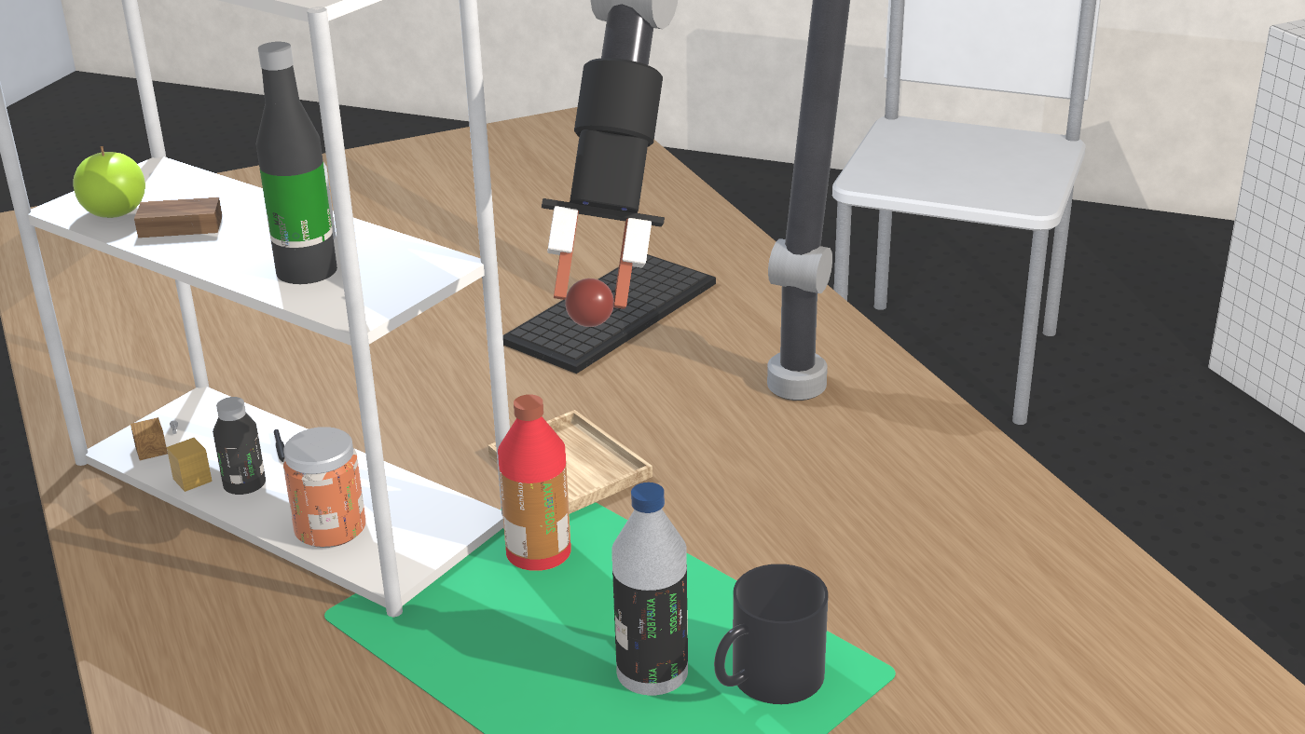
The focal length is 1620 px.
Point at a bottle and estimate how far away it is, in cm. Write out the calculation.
Position in the image: (650, 597)
Opposite edges: (614, 589), (686, 588)
Size in the image = sqrt((686 - 614)^2 + (589 - 588)^2) = 72 px
Real size: about 6.7 cm
Depth = focal length * real size / size in the image = 1620 * 6.7 / 72 = 150.8 cm
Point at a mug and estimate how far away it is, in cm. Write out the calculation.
Position in the image: (772, 645)
Opposite edges: (767, 702), (774, 564)
Size in the image = sqrt((774 - 767)^2 + (702 - 564)^2) = 138 px
Real size: about 13.0 cm
Depth = focal length * real size / size in the image = 1620 * 13.0 / 138 = 152.6 cm
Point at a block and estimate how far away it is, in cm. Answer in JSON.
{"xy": [189, 464], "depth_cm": 181.6}
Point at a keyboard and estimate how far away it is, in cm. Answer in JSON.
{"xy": [593, 344], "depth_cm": 209.0}
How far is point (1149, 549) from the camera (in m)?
2.896
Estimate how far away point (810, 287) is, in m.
1.913
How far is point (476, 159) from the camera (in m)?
1.557
